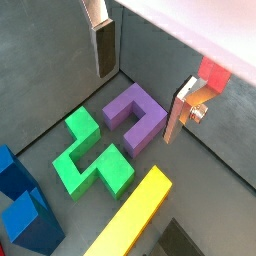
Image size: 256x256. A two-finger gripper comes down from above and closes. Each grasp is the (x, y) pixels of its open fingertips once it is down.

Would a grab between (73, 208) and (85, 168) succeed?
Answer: No

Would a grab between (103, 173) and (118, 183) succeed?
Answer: No

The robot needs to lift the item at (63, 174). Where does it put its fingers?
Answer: [[98, 195], [112, 142]]

